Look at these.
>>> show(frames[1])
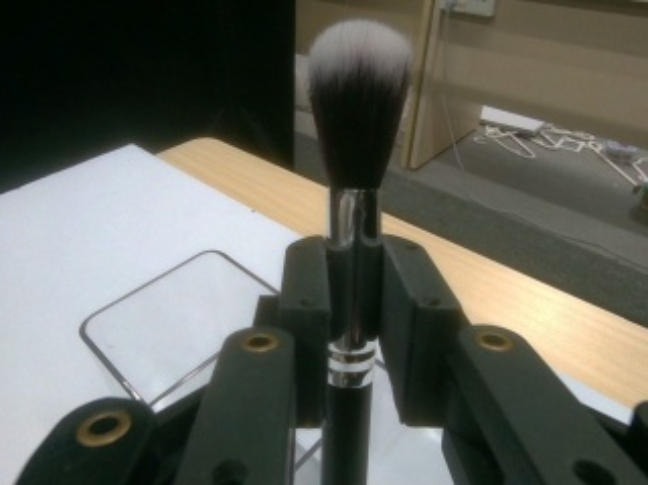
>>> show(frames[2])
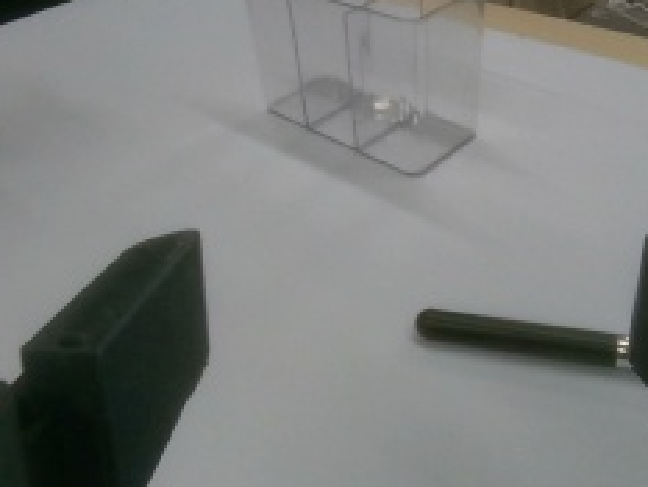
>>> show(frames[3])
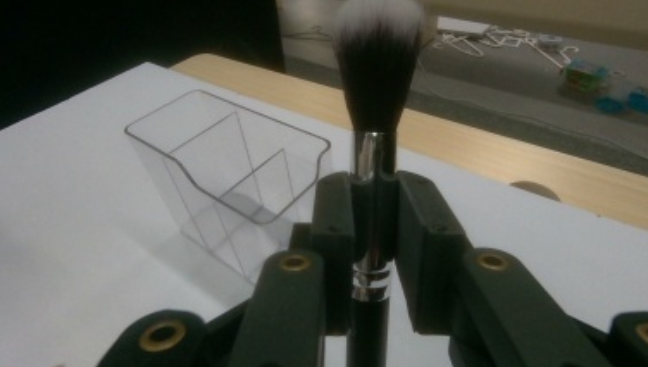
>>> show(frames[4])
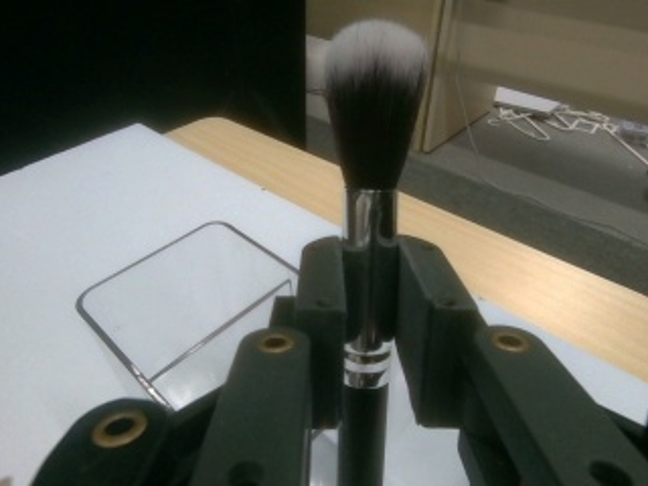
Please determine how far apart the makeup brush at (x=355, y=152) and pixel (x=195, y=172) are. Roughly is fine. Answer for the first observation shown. 41 cm
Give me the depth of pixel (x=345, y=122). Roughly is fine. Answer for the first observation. 9 cm
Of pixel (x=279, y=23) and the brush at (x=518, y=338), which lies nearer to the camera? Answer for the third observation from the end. the brush at (x=518, y=338)
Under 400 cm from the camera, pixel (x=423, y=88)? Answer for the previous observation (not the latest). yes
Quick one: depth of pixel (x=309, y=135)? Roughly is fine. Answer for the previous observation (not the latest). 22 cm
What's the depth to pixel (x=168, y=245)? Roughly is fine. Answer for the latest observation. 16 cm
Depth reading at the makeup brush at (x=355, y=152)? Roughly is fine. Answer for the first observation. 9 cm
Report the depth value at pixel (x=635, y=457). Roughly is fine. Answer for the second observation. 19 cm
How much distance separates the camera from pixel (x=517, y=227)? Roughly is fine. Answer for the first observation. 155 cm
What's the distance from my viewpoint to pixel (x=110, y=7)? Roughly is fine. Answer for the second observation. 56 cm
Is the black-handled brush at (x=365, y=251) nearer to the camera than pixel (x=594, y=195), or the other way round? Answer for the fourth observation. the black-handled brush at (x=365, y=251)
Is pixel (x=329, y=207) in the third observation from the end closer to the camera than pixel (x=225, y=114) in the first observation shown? yes
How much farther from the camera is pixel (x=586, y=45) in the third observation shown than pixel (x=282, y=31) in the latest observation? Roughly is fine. 65 cm
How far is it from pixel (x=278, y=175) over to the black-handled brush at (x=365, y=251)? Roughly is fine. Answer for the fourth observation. 35 cm
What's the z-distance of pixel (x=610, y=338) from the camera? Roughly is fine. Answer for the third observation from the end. 22 cm
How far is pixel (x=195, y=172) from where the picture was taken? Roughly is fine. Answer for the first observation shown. 47 cm
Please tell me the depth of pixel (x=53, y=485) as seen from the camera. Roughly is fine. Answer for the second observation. 7 cm
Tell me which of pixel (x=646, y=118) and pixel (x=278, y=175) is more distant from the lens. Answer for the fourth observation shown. pixel (x=646, y=118)
